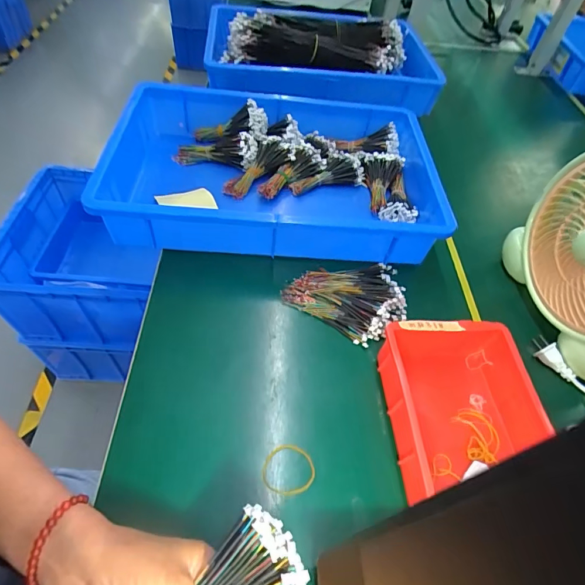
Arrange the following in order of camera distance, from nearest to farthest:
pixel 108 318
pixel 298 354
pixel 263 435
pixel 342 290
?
pixel 263 435
pixel 298 354
pixel 342 290
pixel 108 318

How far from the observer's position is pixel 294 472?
1.163ft

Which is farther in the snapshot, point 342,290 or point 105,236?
point 105,236

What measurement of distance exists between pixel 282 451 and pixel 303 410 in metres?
0.044

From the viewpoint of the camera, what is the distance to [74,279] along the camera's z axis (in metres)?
0.870

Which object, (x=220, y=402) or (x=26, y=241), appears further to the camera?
(x=26, y=241)

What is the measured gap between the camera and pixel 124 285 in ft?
2.960

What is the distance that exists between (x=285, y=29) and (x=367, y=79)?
189 millimetres

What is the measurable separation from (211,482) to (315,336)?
0.614ft

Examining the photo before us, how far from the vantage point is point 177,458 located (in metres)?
0.348

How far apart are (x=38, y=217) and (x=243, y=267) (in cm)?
77.3

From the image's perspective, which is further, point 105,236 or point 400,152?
point 105,236

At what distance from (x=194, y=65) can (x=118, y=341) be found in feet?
6.081

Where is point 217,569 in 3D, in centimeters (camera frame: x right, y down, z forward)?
(-5.1, 18.9, 26.5)

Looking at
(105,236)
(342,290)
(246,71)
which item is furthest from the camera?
(105,236)

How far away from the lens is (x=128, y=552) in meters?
0.250

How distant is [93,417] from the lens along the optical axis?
113.9 centimetres

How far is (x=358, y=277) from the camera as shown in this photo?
497 millimetres

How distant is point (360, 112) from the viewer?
0.673 metres

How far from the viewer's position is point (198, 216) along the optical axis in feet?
1.441

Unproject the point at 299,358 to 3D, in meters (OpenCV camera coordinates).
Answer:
(0.008, 0.073, 0.429)

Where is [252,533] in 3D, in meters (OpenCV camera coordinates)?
(-0.028, 0.171, 0.275)

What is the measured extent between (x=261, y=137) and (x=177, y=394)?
0.422 metres
